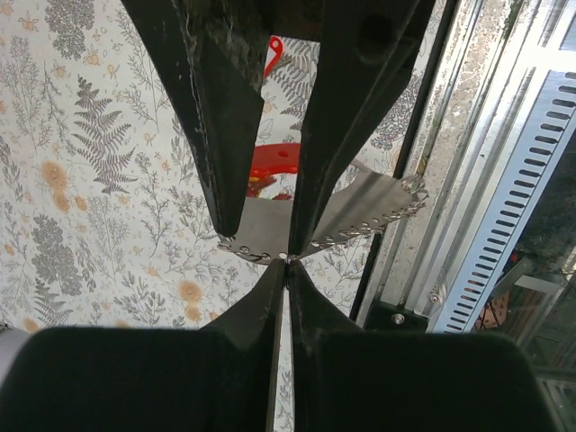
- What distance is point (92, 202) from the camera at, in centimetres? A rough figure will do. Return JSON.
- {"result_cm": 51}
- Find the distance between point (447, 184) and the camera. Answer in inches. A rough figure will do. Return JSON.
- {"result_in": 14}
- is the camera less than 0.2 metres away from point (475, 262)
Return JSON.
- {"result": false}
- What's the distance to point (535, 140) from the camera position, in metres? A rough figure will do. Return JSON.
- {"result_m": 0.32}
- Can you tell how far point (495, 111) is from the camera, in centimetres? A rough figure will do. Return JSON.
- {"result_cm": 32}
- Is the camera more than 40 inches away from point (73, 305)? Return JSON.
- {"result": false}
